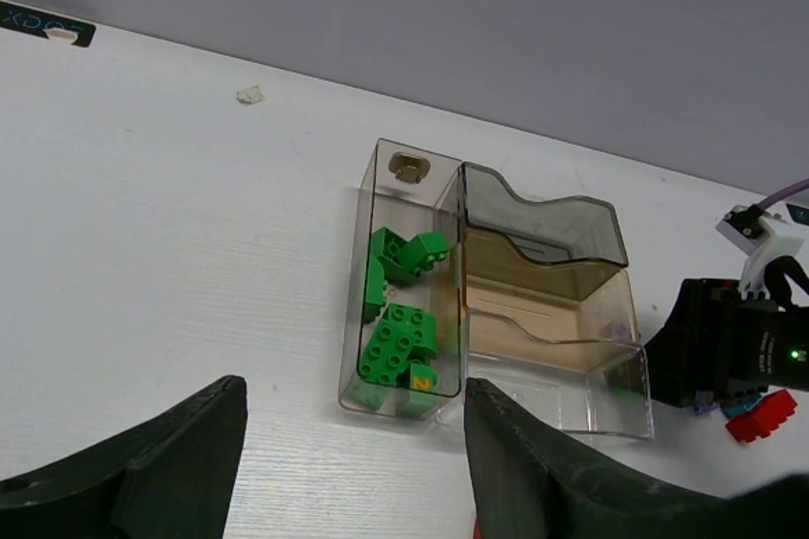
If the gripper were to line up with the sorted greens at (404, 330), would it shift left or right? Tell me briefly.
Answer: Right, I think.
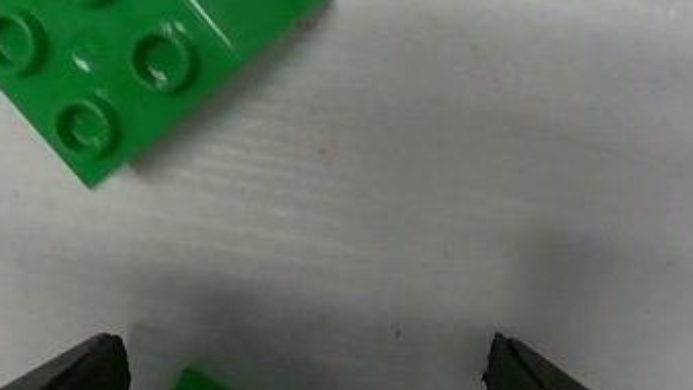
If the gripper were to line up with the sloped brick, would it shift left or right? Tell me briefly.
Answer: Left, I think.
